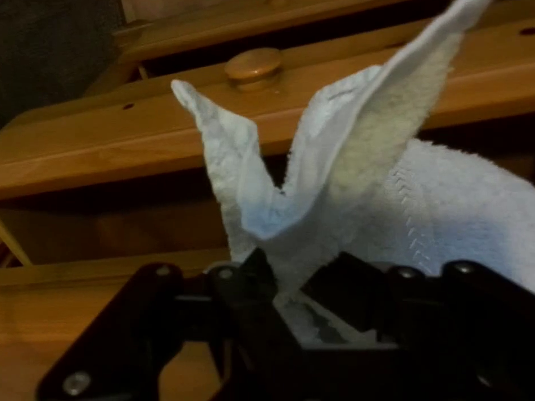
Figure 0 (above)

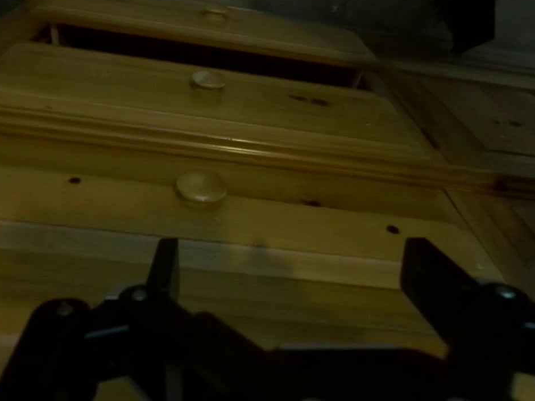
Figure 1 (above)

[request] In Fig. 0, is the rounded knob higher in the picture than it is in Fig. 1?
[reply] Yes.
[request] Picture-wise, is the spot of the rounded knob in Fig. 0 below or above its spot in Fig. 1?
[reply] Above.
